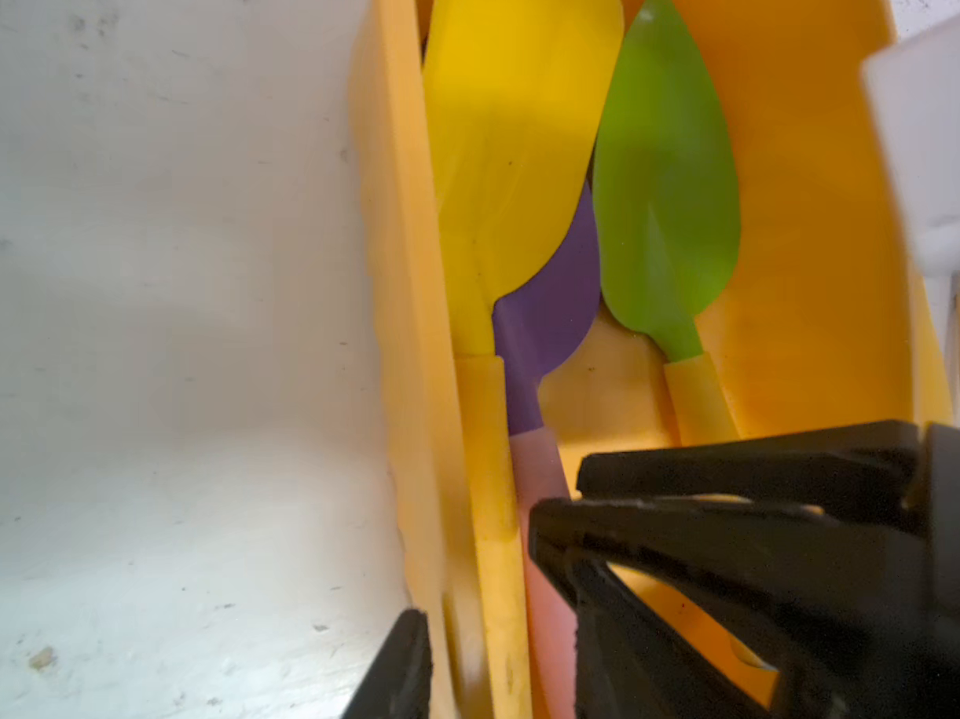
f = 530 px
1. What distance is the yellow shovel seen at [526, 23] from the robot's fingertips (inches)? No need to be exact.
6
2. Tell me if the tool tip is pointed at the pink handle with no more than 0.9 inches of miss. (yes/no)
yes
3. Is 2 inches more than the distance from the fingertips to the purple shovel seen at [542, 317]? (yes/no)
no
4. Would moving the gripper 4 inches in its pointing direction leave it still before the pink handle? (yes/no)
no
